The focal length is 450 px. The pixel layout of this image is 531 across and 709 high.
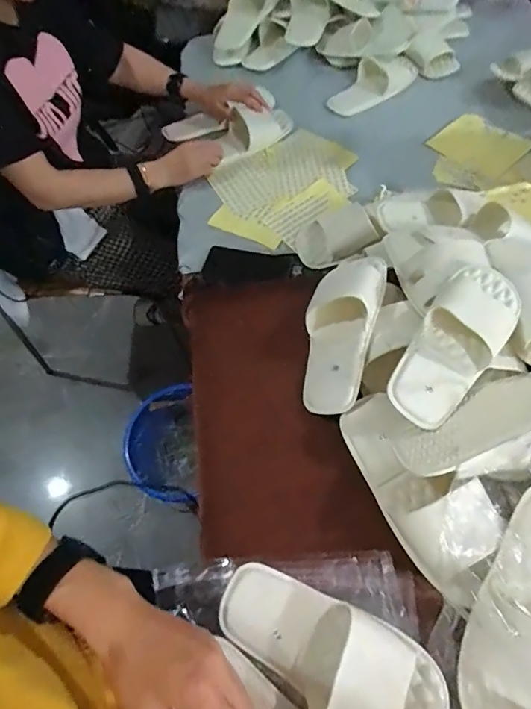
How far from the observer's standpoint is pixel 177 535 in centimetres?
131.6

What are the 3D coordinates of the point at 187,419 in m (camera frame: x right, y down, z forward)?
(-0.203, 0.168, 1.175)

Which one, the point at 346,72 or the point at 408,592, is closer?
the point at 408,592

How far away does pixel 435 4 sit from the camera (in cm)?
107.7

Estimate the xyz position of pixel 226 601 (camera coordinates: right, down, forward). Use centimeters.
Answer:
(-4.1, 25.9, 47.3)

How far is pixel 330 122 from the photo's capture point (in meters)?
1.023

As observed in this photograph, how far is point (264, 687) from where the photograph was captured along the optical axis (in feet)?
1.441

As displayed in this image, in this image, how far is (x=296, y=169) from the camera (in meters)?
0.952

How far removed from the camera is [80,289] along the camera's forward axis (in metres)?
1.081

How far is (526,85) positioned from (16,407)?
1652 mm

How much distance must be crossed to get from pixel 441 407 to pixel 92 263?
84.6 centimetres

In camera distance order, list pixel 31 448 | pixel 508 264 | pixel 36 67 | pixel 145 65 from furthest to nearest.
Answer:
pixel 31 448 → pixel 145 65 → pixel 36 67 → pixel 508 264

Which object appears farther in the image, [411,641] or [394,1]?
[394,1]

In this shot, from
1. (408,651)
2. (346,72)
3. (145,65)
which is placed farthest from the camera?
(346,72)

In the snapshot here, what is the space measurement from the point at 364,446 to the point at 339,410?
52 millimetres

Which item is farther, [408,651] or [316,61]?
[316,61]

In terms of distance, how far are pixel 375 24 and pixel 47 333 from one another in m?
1.282

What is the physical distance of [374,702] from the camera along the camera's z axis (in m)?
0.398

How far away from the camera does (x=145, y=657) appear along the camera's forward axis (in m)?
0.331

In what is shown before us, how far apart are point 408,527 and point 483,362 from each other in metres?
0.212

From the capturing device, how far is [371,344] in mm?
576

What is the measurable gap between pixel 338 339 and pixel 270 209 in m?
0.417

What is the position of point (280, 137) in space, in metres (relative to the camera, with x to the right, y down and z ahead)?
(0.032, -0.483, 1.003)
